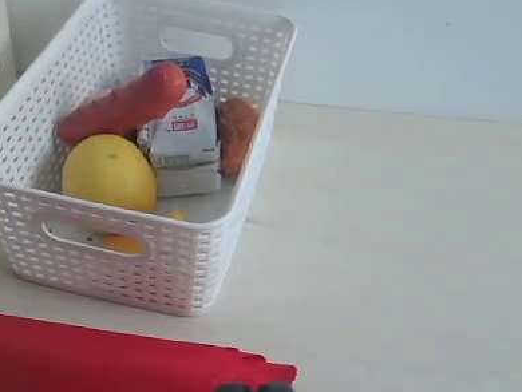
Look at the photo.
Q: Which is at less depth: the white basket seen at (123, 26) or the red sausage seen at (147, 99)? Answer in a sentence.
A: Of the two, the white basket seen at (123, 26) and the red sausage seen at (147, 99), the one nearest the camera is the red sausage.
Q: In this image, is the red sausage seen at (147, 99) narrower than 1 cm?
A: No.
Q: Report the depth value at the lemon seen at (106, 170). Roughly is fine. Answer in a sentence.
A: In camera coordinates, the lemon seen at (106, 170) has a depth of 0.39 m.
